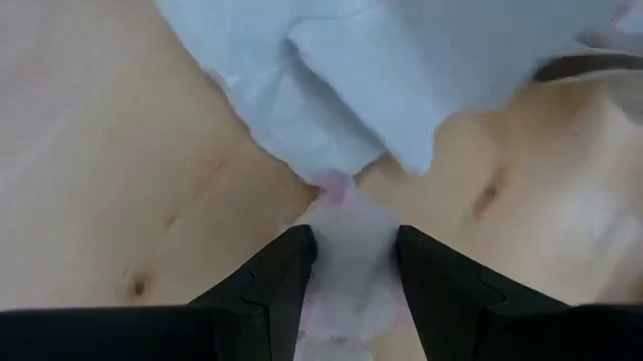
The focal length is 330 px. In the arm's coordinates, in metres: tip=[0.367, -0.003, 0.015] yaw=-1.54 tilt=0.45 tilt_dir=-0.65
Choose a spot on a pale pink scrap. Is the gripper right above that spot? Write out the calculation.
Pale pink scrap: pixel (346, 241)
Where the gripper would land: (354, 240)
Gap right in the image ≈ -0.003 m
Gap up in the image ≈ 0.000 m
Image right, in the arm's axes = (cos(yaw), sin(yaw)) = (cos(-1.54), sin(-1.54)) = (0.031, -1.000)
Image up, in the arm's axes = (-sin(yaw), cos(yaw)) = (1.000, 0.031)
Move = gap right * image right + gap up * image up = -0.003 * (0.031, -1.000) + 0.000 * (1.000, 0.031) = (0.000, 0.003) m
Goal = tip + move = (0.367, -0.003) + (0.000, 0.003) = (0.367, 0.000) m
Length of the move = sqrt(0.000^2 + 0.003^2) = 0.003 m
Lined up (within 0.02 m)? 0.003 < 0.02, so yes
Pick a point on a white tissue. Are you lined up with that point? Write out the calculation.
White tissue: pixel (403, 81)
Where the gripper would land: (354, 240)
Gap right in the image ≈ 0.020 m
Gap up in the image ≈ 0.055 m
Image right, in the arm's axes = (cos(yaw), sin(yaw)) = (cos(-1.54), sin(-1.54)) = (0.031, -1.000)
Image up, in the arm's axes = (-sin(yaw), cos(yaw)) = (1.000, 0.031)
Move = gap right * image right + gap up * image up = 0.020 * (0.031, -1.000) + 0.055 * (1.000, 0.031) = (0.056, -0.018) m
Goal = tip + move = (0.367, -0.003) + (0.056, -0.018) = (0.423, -0.021) m
Length of the move = sqrt(0.056^2 + (-0.018)^2) = 0.059 m
Lined up (within 0.02 m)? 0.059 >= 0.02, so no
